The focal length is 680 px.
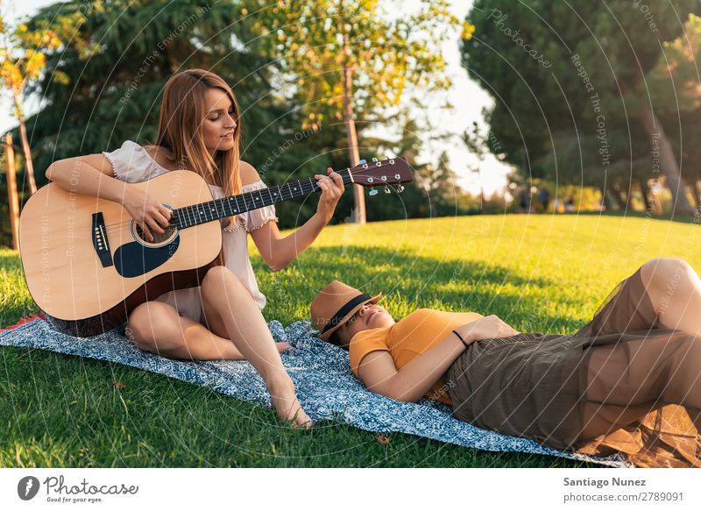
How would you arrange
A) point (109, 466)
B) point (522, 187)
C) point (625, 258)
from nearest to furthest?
1. point (109, 466)
2. point (625, 258)
3. point (522, 187)

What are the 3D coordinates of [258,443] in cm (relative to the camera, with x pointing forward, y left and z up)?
(294, 40, -82)

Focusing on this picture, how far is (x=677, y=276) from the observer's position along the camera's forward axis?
2648 millimetres

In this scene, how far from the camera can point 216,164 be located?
12.9 feet

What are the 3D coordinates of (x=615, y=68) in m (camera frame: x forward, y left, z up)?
(18.48, -7.24, 5.10)

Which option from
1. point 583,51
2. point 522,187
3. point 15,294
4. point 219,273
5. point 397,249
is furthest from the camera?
point 522,187

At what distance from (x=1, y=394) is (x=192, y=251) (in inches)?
46.2

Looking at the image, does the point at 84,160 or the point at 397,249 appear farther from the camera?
the point at 397,249

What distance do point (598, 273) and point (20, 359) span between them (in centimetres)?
769

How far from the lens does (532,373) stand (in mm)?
2885

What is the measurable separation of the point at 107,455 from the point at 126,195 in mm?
1401

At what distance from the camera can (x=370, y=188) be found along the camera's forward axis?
12.1ft

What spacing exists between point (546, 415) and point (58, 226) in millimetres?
2690

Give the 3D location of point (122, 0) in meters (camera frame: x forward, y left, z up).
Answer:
(16.94, 5.71, 6.38)

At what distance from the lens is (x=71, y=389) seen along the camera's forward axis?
337cm

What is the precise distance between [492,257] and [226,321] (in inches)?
252

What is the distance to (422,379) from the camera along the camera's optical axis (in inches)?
129

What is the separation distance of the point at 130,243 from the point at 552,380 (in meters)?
2.25

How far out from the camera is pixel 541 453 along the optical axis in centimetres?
294

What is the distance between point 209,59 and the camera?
18766mm

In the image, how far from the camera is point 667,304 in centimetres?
266

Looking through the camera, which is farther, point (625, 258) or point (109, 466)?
point (625, 258)

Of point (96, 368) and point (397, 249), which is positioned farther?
point (397, 249)
